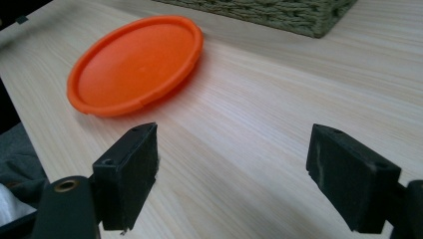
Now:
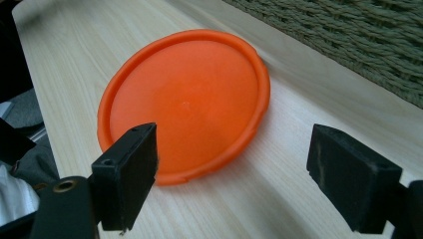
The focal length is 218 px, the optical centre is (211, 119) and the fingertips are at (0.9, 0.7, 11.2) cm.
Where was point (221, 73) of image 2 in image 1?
[170, 43]
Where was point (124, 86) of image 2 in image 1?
[89, 65]
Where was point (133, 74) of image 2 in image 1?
[96, 57]
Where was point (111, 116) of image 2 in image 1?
[79, 86]
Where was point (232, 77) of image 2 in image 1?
[177, 42]
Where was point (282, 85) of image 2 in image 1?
[215, 43]
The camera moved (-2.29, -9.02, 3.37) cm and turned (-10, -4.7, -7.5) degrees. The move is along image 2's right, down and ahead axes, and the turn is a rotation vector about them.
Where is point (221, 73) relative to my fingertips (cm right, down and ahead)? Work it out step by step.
Match in image 1: (170, 43)
Lens distortion: small
With the camera's turn undone = (170, 43) rotated by (10, 4.7, 7.5) degrees = (199, -6)
Parallax in y = -6 - 73 = -79 px
Pixels from centre = -6 - 119 = -125 px
Depth = (focal length * move down - pixels from centre * move ahead) / parallax = (218 * (-9.02) - (-125) * 3.37) / (-79) = (-1966.36 - (-421.25)) / (-79) = -1545.11 / (-79) = 19.6 cm
Right of the camera = (x - centre x) * depth / focal length = (221 - 211) * 19.6 / 218 = 0.9 cm
Down from the camera = (y - centre y) * depth / focal length = (73 - 119) * 19.6 / 218 = -4.1 cm
From the fingertips = (right, down, depth) - fingertips = (0.9, -4.1, 19.6) - (0.9, 0.7, 11.2) = (0.0, -4.8, 8.4) cm
Would closing now pinch that exact spot? no
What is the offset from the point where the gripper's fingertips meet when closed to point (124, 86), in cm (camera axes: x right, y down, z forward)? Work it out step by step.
Match in image 1: (89, 65)
Lens distortion: small
With the camera's turn undone = (89, 65) rotated by (10, 4.7, 7.5) degrees = (115, 10)
Parallax in y = 10 - 86 = -76 px
Pixels from centre = 10 - 119 = -109 px
Depth = (focal length * move down - pixels from centre * move ahead) / parallax = (218 * (-9.02) - (-109) * 3.37) / (-76) = (-1966.36 - (-367.33)) / (-76) = -1599.03 / (-76) = 21.0 cm
Right of the camera = (x - centre x) * depth / focal length = (124 - 211) * 21.0 / 218 = -8.4 cm
Down from the camera = (y - centre y) * depth / focal length = (86 - 119) * 21.0 / 218 = -3.2 cm
From the fingertips = (right, down, depth) - fingertips = (-8.4, -3.2, 21.0) - (0.9, 0.7, 11.2) = (-9.3, -3.9, 9.8) cm
Would closing now pinch that exact spot? no
